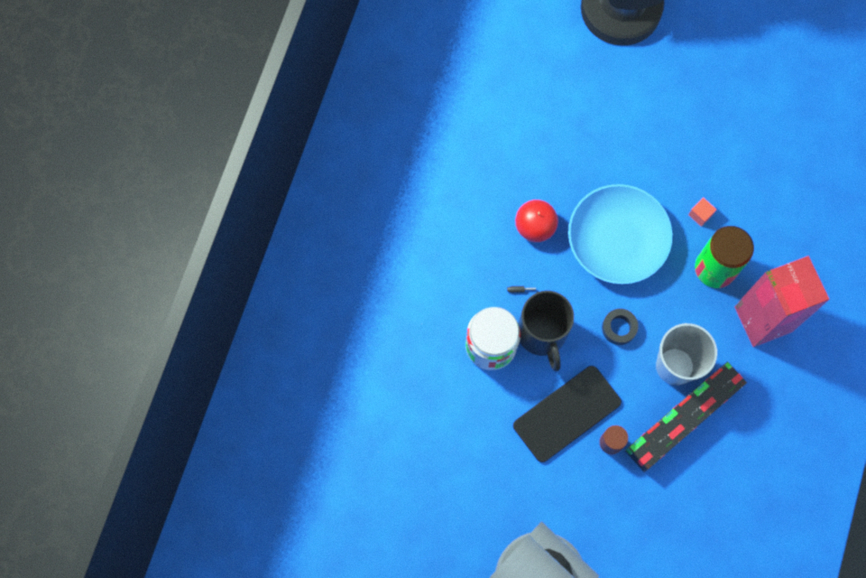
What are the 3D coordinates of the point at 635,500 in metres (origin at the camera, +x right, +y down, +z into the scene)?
(0.304, 0.317, 2.050)

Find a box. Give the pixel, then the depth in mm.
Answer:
(686, 416), 2047 mm

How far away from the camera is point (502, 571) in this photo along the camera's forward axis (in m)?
1.559

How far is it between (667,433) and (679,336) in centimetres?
14.6

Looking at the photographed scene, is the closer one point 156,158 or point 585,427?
point 585,427

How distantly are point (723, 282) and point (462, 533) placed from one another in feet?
1.813

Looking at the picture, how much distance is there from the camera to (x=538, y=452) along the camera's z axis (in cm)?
205.9

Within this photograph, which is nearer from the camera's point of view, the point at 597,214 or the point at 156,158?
the point at 597,214

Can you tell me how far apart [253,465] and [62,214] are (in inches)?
42.98

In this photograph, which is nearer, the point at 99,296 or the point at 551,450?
the point at 551,450

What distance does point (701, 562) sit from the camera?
2.028 meters

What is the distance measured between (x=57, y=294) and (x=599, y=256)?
1.278m

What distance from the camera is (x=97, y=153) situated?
2.955 meters

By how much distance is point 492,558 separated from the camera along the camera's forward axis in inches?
79.73

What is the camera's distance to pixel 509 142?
2198 millimetres

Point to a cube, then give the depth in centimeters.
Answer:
[702, 211], 214.2 centimeters

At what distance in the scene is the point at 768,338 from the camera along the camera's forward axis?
207.8cm

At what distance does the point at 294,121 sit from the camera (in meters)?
2.051

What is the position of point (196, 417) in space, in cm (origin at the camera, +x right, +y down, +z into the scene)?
(-34.9, 19.0, 201.9)
